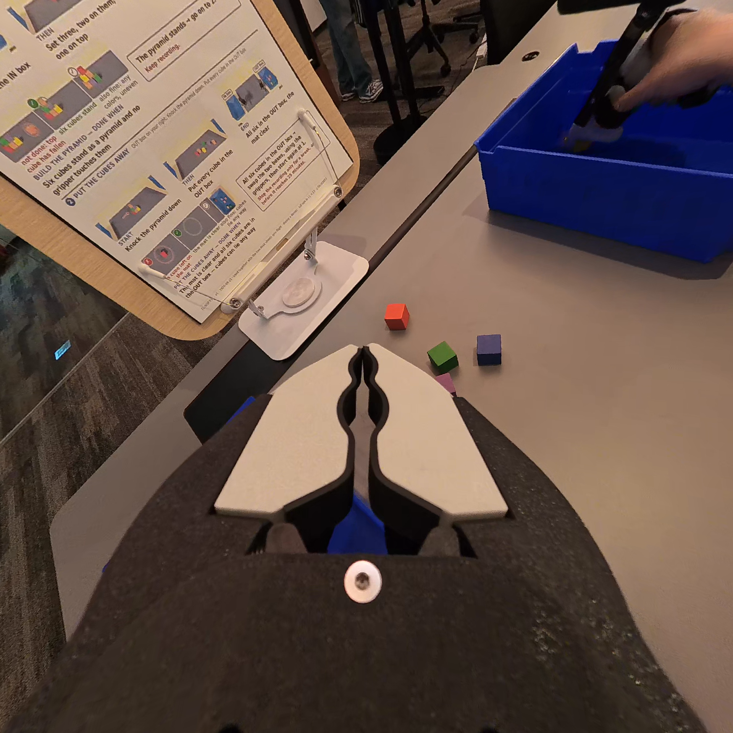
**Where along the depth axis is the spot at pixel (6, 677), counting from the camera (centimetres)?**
approx. 125.0 cm

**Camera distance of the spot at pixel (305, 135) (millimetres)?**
approx. 367 mm

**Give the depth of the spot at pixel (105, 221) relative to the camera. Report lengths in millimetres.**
approx. 292 mm

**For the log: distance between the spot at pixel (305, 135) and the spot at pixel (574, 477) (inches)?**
approx. 18.4 in

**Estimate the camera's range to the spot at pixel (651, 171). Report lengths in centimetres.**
approx. 28.6 cm

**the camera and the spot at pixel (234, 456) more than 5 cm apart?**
yes

